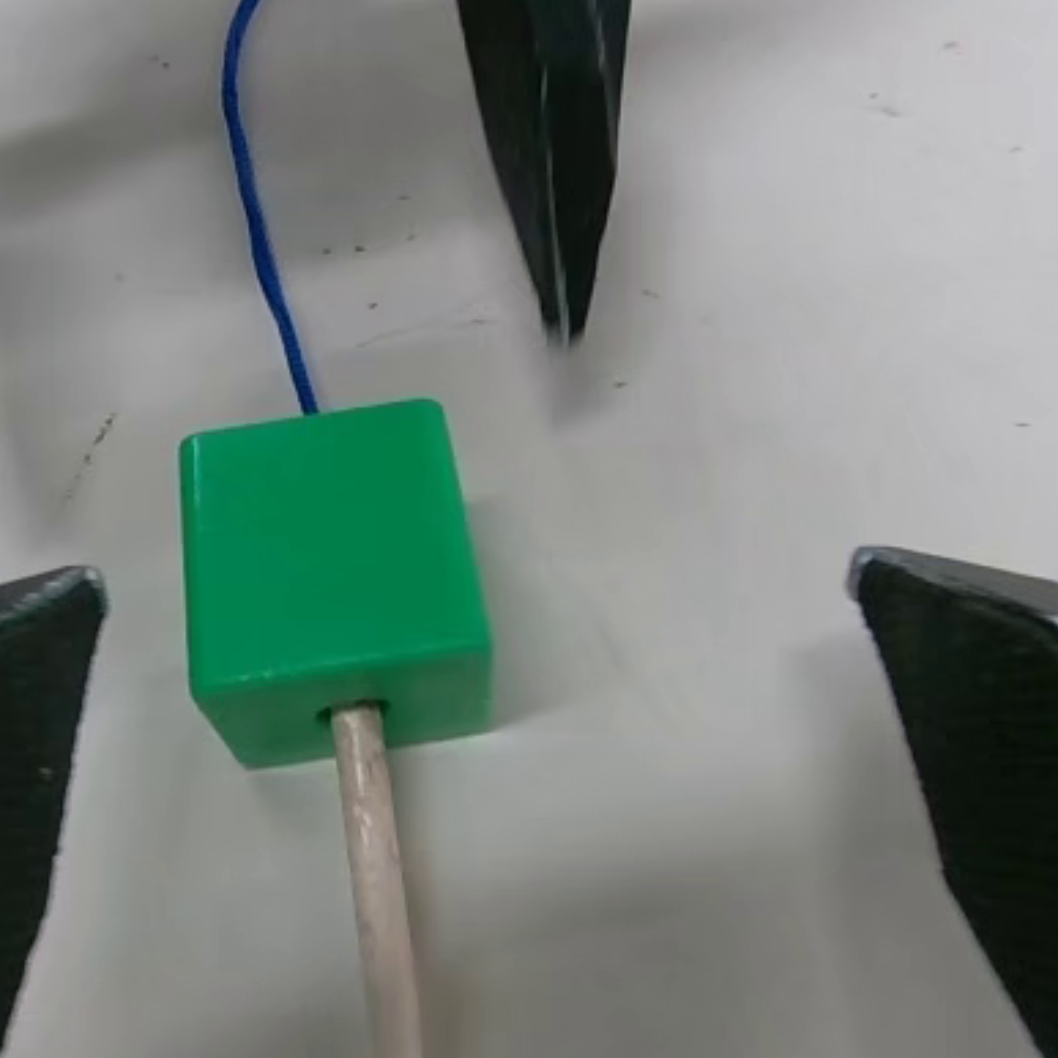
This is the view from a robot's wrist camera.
(1) Check whether the width of the green block at pixel (332,578) is under 1.3 centimeters.
Solution: no
(2) How far away does the green block at pixel (332,578) sit from the point where this was shot?
Solution: 10.5 centimeters
